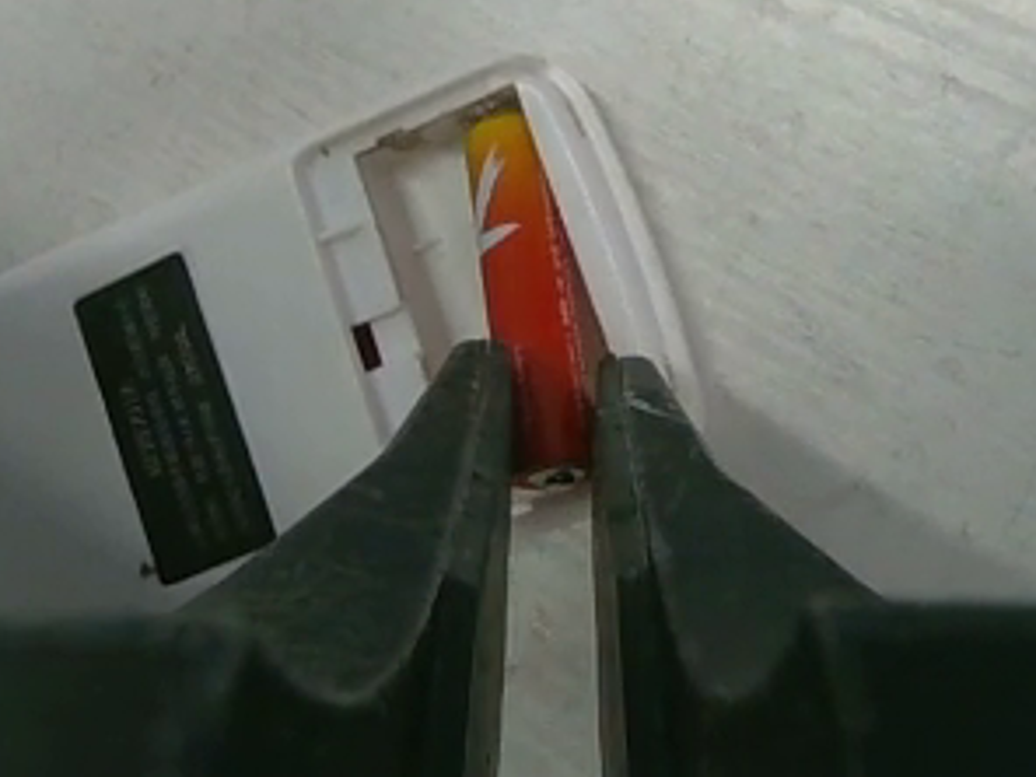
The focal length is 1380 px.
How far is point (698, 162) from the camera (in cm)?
16.4
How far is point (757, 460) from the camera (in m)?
0.16
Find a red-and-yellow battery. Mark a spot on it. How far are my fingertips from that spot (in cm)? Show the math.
Where the fingertips would meet: pixel (553, 390), depth ≈ 14.9 cm
Red-and-yellow battery: pixel (537, 306), depth ≈ 15.3 cm
Forward = object depth - fingertip depth = 15.3 - 14.9 = 0.4 cm
Right of the fingertips ≈ -0.2 cm
Down from the fingertips ≈ -0.9 cm
Straight-line distance = √(forward² + right² + down²) = √(0.4² + (-0.2)² + (-0.9)²) = 1.0 cm
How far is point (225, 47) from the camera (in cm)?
18.4
